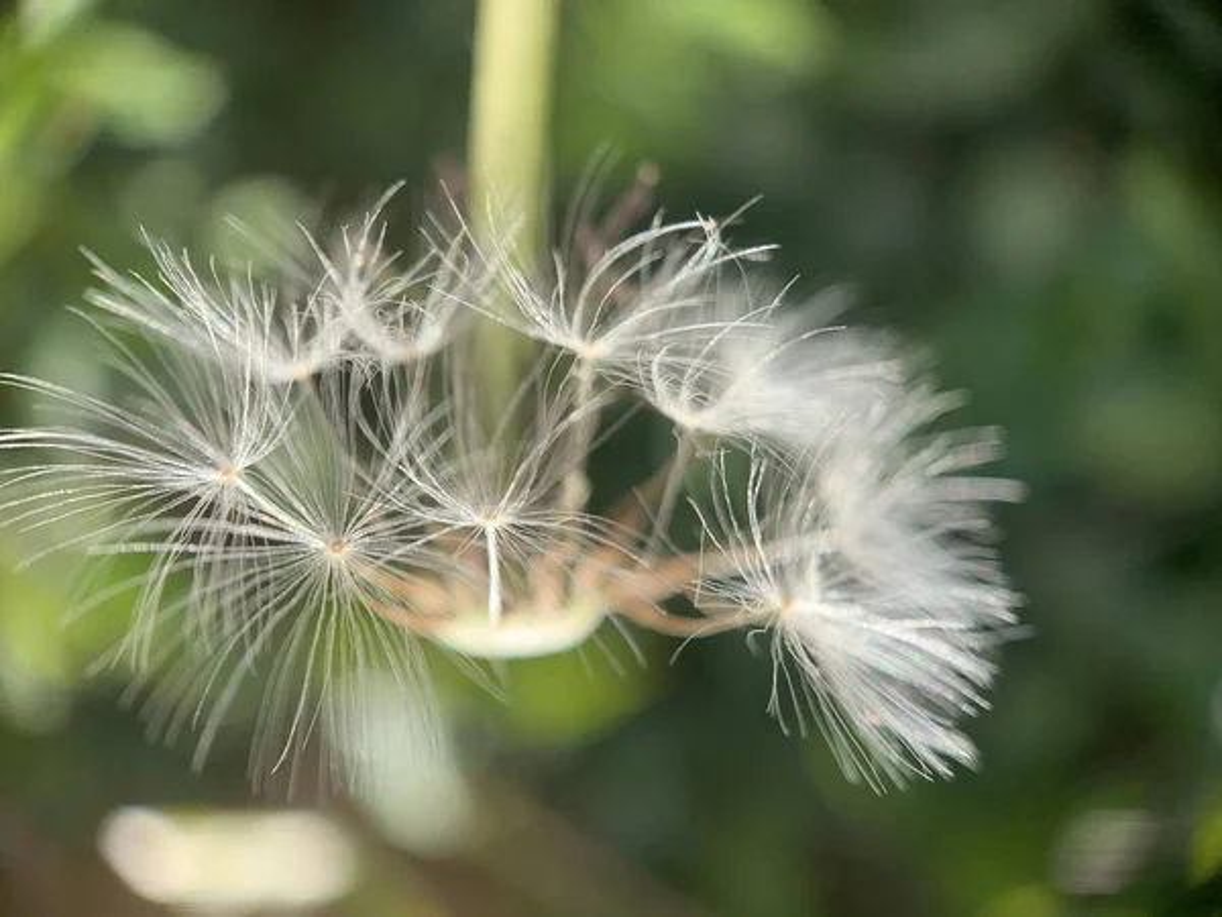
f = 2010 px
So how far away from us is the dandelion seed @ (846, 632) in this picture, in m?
0.054 m
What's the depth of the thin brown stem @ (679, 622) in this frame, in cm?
5.5 cm
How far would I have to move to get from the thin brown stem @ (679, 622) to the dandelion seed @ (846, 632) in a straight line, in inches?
0.2 in
